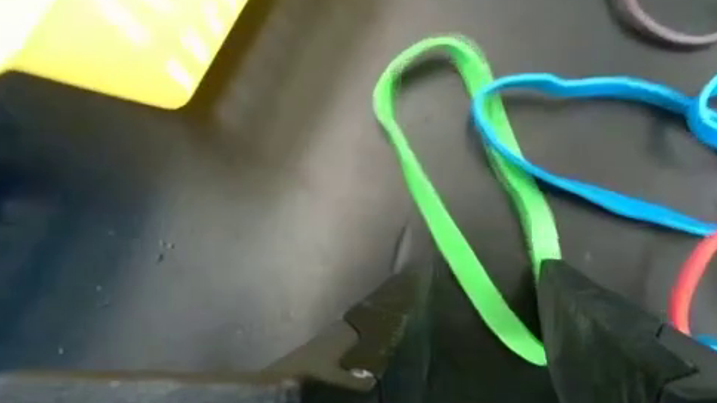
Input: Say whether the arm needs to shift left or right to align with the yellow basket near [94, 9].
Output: left
